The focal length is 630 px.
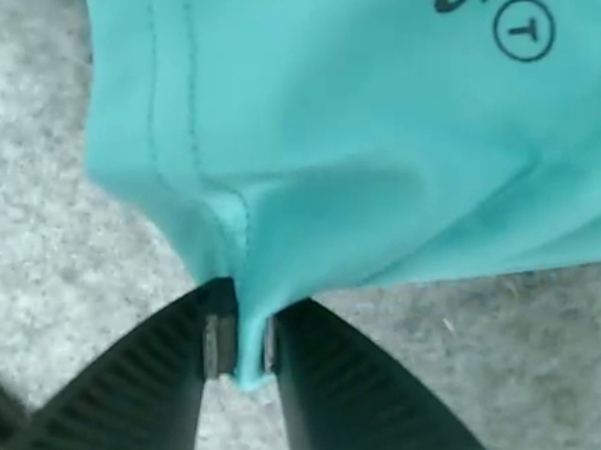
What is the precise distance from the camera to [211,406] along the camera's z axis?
0.161 m

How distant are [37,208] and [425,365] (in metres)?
0.100

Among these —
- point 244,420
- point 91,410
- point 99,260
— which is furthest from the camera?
point 244,420

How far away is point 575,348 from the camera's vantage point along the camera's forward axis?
164 mm

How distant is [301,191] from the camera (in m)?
0.116

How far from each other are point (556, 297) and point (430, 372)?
0.117 ft

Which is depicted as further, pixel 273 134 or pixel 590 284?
pixel 590 284

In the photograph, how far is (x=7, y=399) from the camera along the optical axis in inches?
5.86

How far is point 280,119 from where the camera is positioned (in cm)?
10.8

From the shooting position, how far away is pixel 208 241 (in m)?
0.118

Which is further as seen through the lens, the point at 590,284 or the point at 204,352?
the point at 590,284

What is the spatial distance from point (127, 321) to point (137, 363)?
0.120ft

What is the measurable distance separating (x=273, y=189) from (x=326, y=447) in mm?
46

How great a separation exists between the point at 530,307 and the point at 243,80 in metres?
0.092

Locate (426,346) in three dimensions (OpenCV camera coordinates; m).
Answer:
(0.031, 0.029, 0.157)

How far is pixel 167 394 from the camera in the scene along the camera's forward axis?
0.098 meters

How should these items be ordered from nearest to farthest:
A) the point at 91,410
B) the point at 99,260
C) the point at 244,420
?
the point at 91,410 < the point at 99,260 < the point at 244,420

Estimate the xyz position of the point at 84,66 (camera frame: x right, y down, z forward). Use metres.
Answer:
(-0.035, -0.026, 0.099)

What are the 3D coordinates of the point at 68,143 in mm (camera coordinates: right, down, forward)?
(-41, -14, 108)

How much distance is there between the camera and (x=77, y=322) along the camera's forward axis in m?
0.135

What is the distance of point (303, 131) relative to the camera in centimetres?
11.0

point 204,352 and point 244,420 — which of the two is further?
point 244,420

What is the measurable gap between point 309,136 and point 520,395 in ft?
0.338
